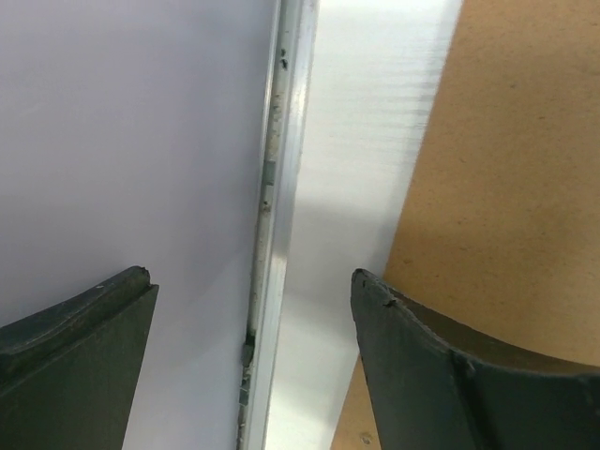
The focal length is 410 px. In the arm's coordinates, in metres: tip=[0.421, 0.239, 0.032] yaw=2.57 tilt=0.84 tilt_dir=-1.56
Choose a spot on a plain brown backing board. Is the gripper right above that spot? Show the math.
Plain brown backing board: at (527, 252)
Going straight down, the gripper lands at: (281, 261)
Gap right in the picture ~ 0.085 m
Gap up in the picture ~ 0.016 m
Picture right, in the arm's axes = (cos(yaw), sin(yaw)) = (cos(2.57), sin(2.57)) = (-0.841, 0.541)
Picture up, in the arm's axes = (-sin(yaw), cos(yaw)) = (-0.541, -0.841)
Move = gap right * picture right + gap up * picture up = 0.085 * (-0.841, 0.541) + 0.016 * (-0.541, -0.841) = (-0.080, 0.033) m
Target = tip + move = (0.421, 0.239) + (-0.080, 0.033) = (0.341, 0.272) m
Length of the move = sqrt((-0.080)**2 + 0.033**2) = 0.087 m
Lined up (within 0.02 m)? 0.087 >= 0.02, so no
